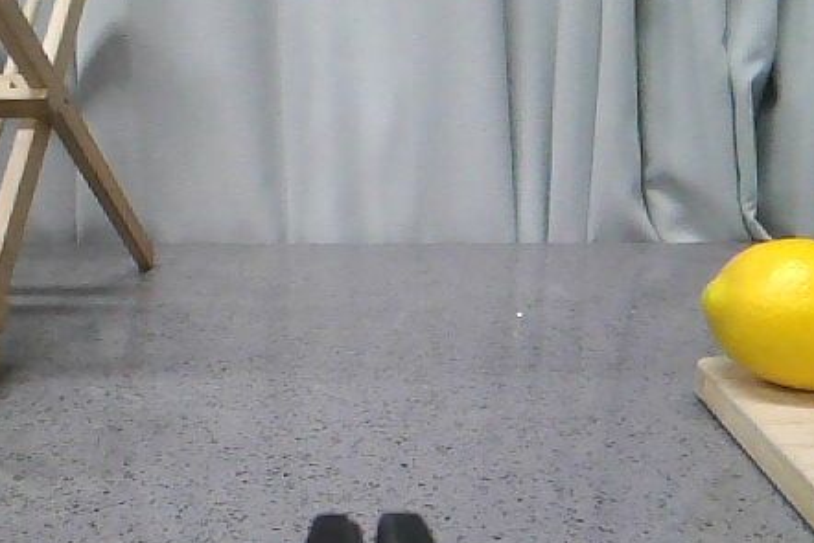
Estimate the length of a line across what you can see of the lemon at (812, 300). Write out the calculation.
Physical span ~ 6.3 cm
Edges: (812, 240), (812, 389)
Span in the image = 389 - 240 = 149 px
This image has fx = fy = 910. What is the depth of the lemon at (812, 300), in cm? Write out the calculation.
Depth = focal length * physical span / span in the image = 910 * 6.3 / 149 = 38.5 cm
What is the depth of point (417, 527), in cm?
10.5
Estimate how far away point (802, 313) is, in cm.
36.7
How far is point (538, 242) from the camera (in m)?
0.77
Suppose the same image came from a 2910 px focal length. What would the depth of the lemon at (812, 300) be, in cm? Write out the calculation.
Depth = focal length * physical span / span in the image = 2910 * 6.3 / 149 = 123.0 cm
